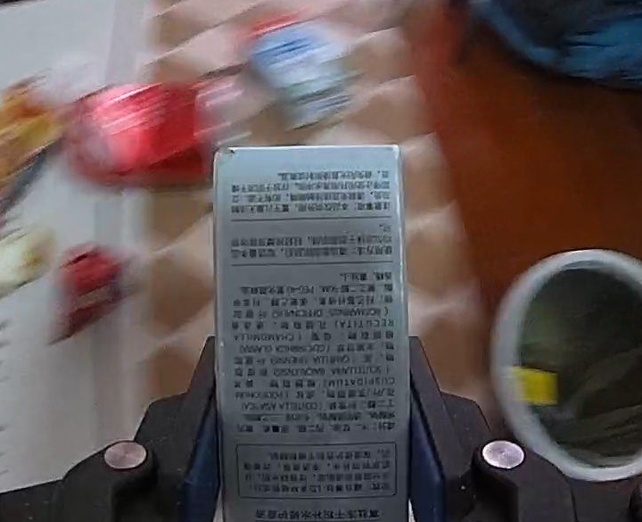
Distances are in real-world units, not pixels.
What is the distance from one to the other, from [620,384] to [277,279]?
676 mm

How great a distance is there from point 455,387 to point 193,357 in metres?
0.16

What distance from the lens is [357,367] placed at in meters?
0.10

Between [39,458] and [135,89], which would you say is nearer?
[39,458]

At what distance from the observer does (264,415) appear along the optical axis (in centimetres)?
9.6

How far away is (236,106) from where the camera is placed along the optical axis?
15.81 inches

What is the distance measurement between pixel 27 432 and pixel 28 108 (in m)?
0.23

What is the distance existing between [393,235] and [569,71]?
1062 millimetres

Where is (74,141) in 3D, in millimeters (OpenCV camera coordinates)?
(-162, -76, 327)

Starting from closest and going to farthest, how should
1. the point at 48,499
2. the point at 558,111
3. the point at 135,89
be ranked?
the point at 48,499 → the point at 135,89 → the point at 558,111

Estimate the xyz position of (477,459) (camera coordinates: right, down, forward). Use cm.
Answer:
(2.5, 3.2, 8.1)

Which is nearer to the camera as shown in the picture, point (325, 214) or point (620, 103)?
point (325, 214)

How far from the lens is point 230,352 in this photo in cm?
9.7

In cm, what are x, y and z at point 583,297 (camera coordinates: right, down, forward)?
(32.4, 5.1, 62.4)

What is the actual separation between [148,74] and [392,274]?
1.247 ft

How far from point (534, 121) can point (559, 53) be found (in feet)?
0.48

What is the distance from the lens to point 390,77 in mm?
427

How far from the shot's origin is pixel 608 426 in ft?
1.98

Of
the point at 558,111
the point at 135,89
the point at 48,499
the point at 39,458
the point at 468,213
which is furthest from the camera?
the point at 558,111

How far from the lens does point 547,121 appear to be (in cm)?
99.4

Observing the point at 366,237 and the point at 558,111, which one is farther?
the point at 558,111

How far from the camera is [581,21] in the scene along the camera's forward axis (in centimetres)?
86.7

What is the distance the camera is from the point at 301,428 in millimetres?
96
